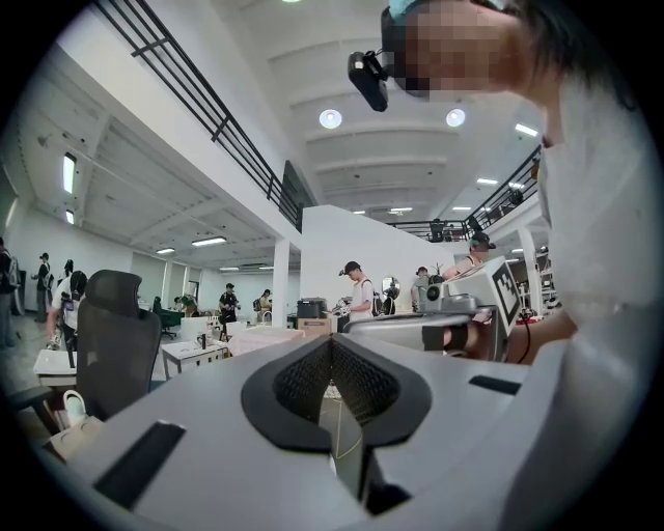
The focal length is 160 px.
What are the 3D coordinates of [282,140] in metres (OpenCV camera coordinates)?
(-1.210, -3.068, 3.280)

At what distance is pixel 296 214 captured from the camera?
166.72 inches

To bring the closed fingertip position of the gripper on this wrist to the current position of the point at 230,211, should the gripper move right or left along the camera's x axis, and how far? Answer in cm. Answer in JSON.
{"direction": "left", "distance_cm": 173.6}

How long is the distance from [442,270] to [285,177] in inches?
207.69

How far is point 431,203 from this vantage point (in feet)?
24.21

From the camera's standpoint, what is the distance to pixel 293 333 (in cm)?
168.0

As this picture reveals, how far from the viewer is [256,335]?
1454 mm

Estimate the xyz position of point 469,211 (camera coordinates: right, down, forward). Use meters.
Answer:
(7.763, -2.837, 6.825)

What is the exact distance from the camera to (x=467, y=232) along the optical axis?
16.190ft

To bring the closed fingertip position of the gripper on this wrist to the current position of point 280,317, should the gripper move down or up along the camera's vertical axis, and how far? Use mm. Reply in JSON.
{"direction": "down", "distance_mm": 965}

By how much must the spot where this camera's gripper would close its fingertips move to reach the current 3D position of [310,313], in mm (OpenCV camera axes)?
(-380, 922, 2710)

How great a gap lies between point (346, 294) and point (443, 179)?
270.09 inches

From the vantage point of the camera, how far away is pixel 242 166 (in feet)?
6.84

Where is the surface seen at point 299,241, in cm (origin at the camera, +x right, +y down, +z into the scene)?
(-79.8, -52.4, 391.1)

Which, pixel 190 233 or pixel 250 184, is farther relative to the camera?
pixel 190 233

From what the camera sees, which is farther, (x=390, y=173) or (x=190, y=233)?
(x=390, y=173)

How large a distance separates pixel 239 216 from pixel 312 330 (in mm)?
2441

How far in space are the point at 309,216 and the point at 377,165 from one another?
11.545 ft

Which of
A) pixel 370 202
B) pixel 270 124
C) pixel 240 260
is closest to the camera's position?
pixel 270 124

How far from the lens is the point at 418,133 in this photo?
3.81 metres

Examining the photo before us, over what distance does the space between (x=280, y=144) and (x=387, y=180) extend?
4.61 meters

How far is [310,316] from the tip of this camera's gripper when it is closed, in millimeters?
2886

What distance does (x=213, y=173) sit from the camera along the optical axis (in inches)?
53.19

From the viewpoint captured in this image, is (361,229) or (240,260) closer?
(361,229)

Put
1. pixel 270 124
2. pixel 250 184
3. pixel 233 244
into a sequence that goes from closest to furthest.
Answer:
pixel 250 184, pixel 270 124, pixel 233 244

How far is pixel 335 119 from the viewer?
284.2 cm

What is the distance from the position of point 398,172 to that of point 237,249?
657.0 cm
